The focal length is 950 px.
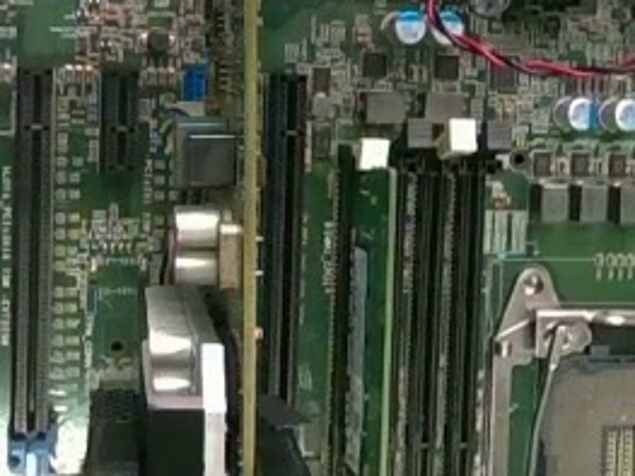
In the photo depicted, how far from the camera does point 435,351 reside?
0.842 ft

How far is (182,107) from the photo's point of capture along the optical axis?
0.234 meters

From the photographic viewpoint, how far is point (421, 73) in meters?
0.247

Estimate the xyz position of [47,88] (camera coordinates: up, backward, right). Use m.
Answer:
(0.036, -0.220, -0.064)

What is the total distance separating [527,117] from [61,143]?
0.119 m

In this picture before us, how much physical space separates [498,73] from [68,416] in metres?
0.139

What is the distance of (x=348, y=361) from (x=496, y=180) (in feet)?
0.196

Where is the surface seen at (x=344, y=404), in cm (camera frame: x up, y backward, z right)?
(-4.2, -25.3, 0.6)

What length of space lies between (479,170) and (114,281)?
0.094 m

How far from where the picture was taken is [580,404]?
26.8cm

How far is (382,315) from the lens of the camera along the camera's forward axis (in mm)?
249

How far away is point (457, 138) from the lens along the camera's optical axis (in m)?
0.232

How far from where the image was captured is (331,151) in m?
0.244

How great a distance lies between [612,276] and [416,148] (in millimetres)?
70

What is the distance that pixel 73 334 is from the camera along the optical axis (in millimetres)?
234

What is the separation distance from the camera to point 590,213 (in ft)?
0.845

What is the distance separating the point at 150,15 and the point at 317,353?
0.095 m

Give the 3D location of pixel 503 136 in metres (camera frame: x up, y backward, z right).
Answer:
(0.025, -0.236, 0.043)
